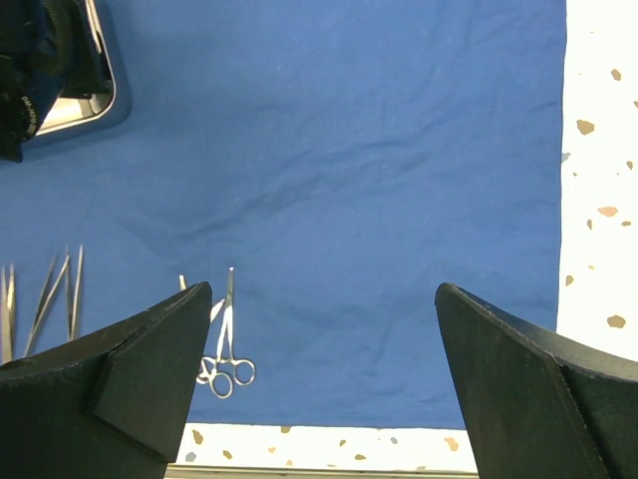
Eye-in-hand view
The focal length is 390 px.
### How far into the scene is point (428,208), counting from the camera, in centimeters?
40

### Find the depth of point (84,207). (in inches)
17

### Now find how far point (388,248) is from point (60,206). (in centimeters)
36

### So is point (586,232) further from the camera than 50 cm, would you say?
No

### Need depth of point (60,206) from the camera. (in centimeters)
43

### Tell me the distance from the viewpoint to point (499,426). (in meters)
0.10

